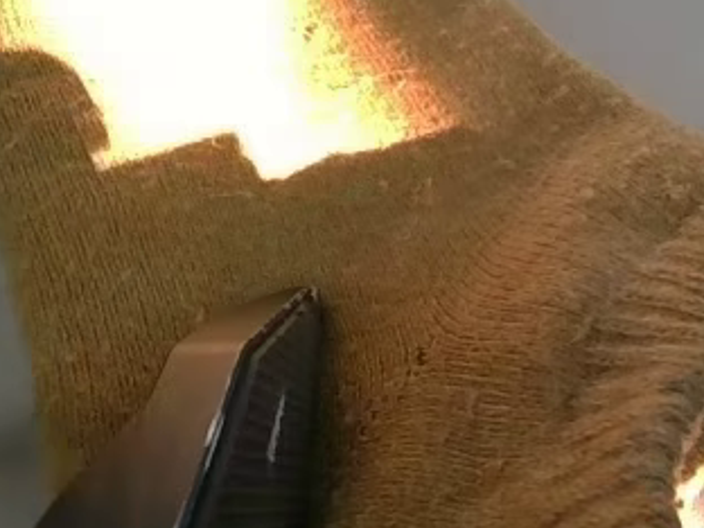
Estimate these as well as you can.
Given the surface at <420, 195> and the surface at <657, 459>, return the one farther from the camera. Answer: the surface at <420, 195>
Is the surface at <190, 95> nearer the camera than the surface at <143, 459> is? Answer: no
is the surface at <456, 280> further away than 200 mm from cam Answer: no
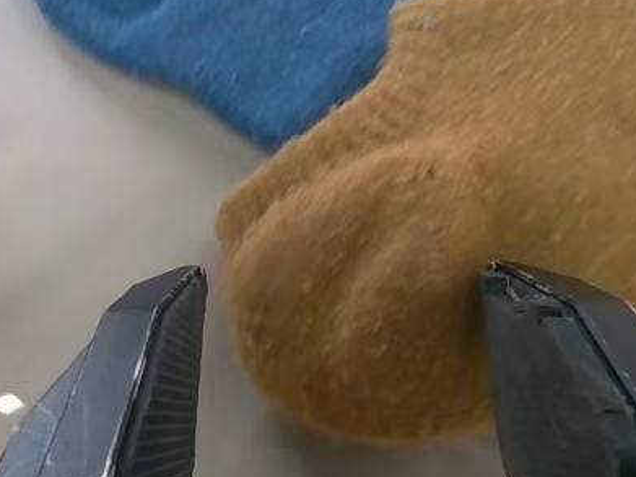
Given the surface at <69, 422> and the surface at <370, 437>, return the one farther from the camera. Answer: the surface at <370, 437>
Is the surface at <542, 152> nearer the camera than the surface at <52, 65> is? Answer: yes
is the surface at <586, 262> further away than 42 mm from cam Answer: yes
